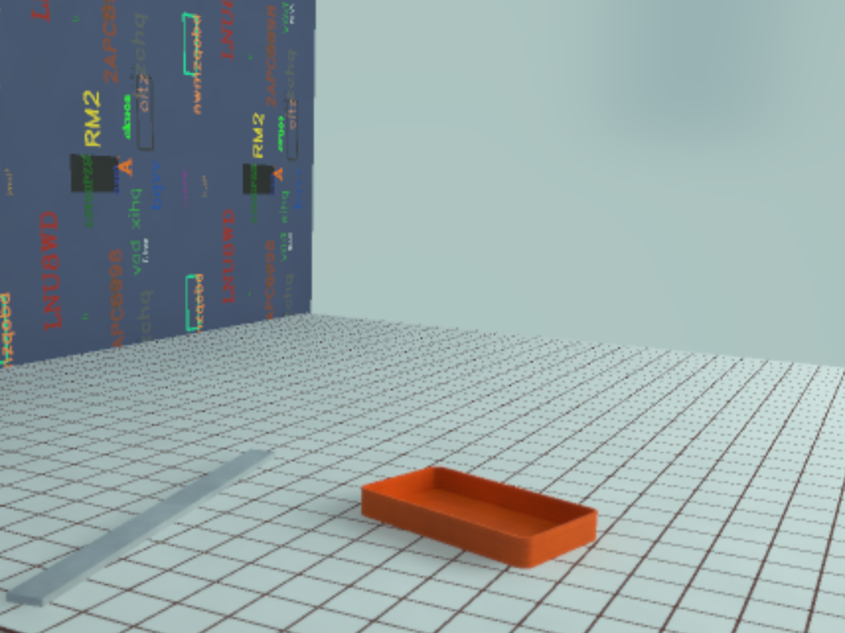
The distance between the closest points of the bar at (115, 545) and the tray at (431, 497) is 0.093 m.
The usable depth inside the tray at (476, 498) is 0.015 m.
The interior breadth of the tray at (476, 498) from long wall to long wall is 0.068 m.
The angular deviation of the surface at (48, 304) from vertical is 0 deg.
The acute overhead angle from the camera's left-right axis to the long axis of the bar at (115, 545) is 76 deg.
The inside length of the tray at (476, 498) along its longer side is 0.119 m.
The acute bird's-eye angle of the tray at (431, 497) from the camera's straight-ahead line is 49 deg.
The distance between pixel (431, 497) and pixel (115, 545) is 0.196 m.
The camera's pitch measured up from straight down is 83 deg.
